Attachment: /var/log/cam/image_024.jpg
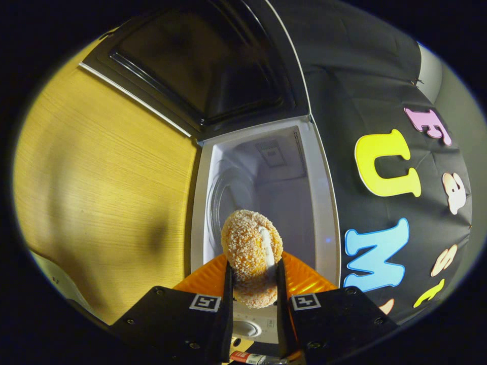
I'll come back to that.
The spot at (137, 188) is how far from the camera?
About 18.9 cm
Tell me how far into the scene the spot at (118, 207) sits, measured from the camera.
About 15.6 cm
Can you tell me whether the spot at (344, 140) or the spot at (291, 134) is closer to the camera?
The spot at (291, 134)
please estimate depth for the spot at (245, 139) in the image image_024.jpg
About 30.0 cm
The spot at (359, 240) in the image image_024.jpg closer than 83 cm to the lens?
Yes
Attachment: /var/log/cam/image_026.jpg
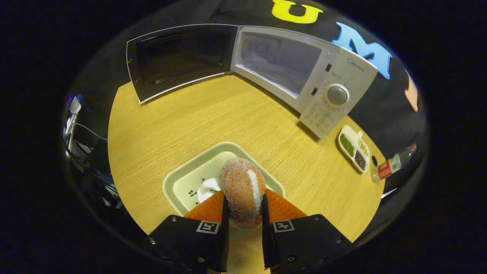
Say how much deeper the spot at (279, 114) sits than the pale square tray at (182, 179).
About 11.4 cm
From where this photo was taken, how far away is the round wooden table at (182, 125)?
About 22.4 cm
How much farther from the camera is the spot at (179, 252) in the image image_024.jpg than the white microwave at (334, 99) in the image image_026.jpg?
7.0 cm
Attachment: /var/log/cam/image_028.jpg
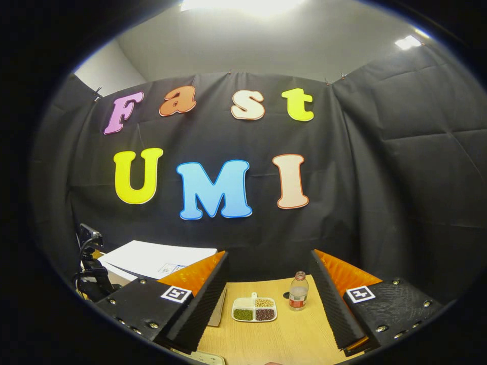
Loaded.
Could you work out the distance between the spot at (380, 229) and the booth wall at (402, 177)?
About 28.2 cm
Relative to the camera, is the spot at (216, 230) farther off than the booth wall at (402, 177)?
Yes
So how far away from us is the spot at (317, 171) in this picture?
About 78.0 cm
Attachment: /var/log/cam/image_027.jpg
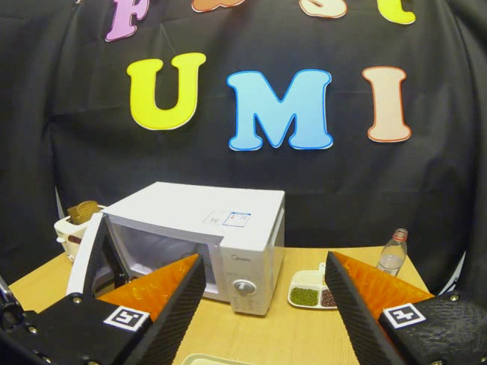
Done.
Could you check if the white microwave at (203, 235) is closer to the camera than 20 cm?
No
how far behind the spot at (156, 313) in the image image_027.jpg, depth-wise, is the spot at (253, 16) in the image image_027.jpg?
About 55.1 cm
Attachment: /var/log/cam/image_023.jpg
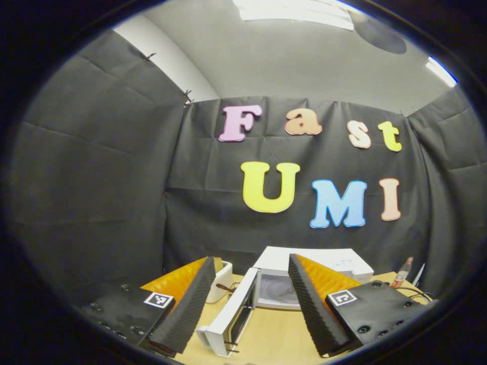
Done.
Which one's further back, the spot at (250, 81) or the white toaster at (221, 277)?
The spot at (250, 81)
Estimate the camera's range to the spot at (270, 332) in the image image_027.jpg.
About 39.3 cm
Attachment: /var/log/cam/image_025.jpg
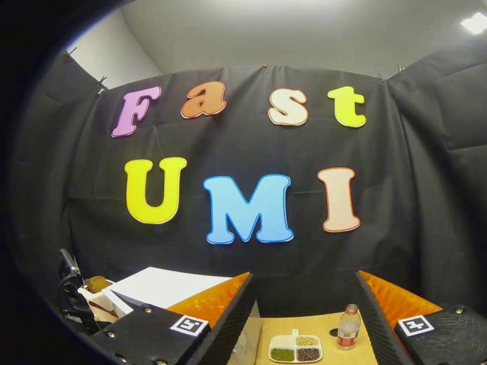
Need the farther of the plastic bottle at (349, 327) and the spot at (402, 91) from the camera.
The spot at (402, 91)
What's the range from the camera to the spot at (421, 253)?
About 49.8 cm
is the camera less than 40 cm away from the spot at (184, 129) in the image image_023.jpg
No
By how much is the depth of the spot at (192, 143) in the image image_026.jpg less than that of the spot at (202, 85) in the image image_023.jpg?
195.9 cm
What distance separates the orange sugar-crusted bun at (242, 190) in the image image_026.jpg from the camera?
About 11.0 cm
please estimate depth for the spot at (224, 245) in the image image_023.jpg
About 87.2 cm
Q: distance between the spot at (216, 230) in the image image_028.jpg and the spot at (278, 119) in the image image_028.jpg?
About 71.0 cm
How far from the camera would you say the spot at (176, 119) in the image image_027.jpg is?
About 76.8 cm
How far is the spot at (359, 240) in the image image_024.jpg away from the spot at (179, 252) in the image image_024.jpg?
About 54.5 cm
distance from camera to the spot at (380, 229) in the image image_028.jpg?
About 49.9 cm
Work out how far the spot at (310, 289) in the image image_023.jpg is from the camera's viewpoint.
About 7.7 cm
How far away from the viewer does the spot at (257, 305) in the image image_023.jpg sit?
About 48.2 cm
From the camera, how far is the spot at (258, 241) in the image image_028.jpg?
About 71.9 cm
